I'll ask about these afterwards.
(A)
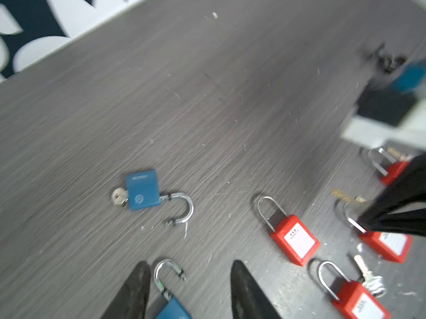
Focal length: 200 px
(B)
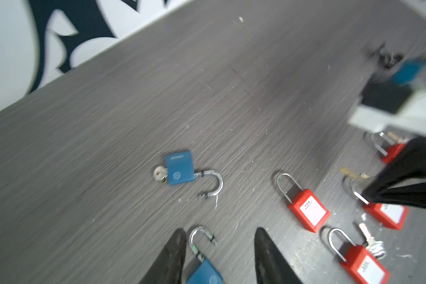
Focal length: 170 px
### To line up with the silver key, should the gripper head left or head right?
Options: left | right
right

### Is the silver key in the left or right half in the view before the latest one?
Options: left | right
right

